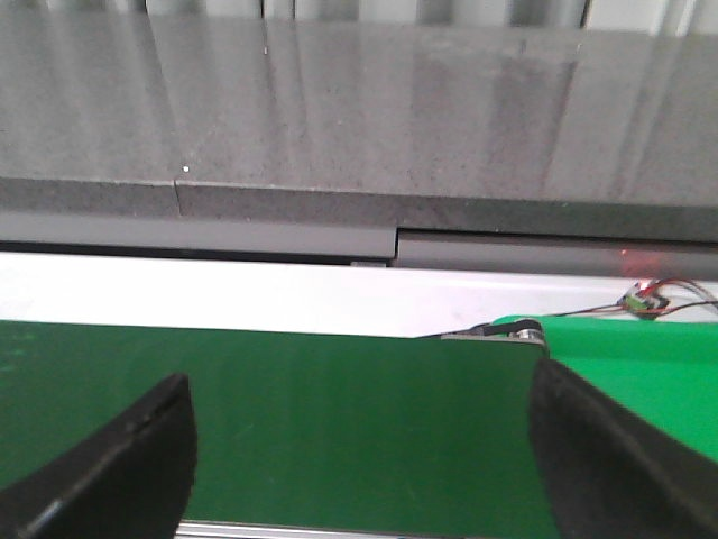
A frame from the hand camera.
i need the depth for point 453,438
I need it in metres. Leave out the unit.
0.338
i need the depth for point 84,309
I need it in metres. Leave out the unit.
0.528
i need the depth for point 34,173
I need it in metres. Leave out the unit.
0.538
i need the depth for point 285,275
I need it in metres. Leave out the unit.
0.571
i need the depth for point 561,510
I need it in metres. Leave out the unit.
0.100
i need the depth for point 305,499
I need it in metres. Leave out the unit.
0.306
